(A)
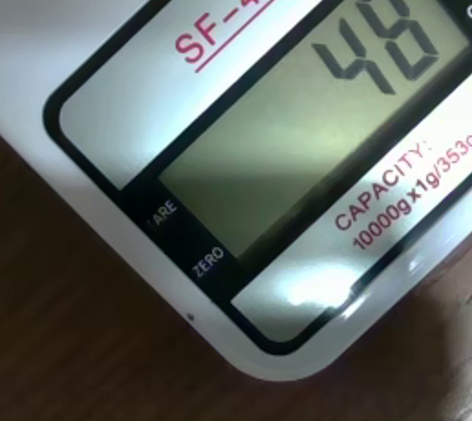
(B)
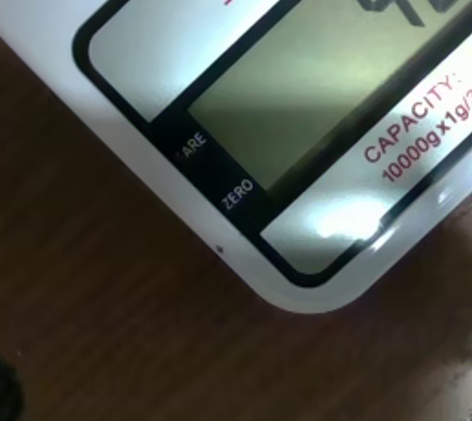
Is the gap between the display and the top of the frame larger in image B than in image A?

no

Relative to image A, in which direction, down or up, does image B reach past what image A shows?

down

